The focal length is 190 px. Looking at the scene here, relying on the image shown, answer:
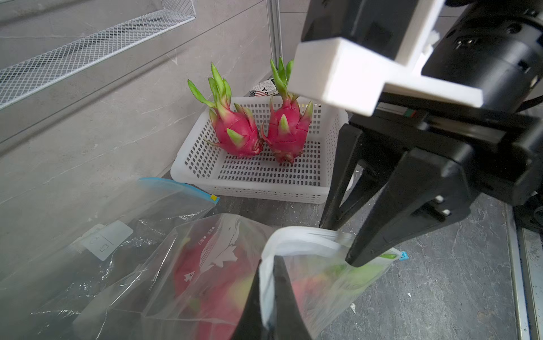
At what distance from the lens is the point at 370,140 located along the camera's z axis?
138 millimetres

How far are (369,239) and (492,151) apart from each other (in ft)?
0.237

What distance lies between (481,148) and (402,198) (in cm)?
4.0

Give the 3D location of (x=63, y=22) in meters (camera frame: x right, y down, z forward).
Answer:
(-0.348, -0.219, 0.317)

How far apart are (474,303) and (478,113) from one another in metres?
0.360

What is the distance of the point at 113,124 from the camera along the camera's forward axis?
422 millimetres

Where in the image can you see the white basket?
(249, 191)

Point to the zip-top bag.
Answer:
[211,250]

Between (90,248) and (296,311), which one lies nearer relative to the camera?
(296,311)

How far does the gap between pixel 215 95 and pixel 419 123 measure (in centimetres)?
44.4

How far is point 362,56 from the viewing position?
0.226ft

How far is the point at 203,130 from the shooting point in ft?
1.534

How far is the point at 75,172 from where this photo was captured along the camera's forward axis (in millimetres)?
395

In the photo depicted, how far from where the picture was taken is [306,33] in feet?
0.275

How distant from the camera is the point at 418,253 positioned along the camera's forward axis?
0.334 meters

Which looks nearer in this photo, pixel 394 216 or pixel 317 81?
pixel 317 81

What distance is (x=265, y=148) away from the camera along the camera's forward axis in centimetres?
52.4

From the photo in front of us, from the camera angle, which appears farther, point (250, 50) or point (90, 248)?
point (250, 50)

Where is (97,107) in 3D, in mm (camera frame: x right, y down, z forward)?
(-357, -106, 390)
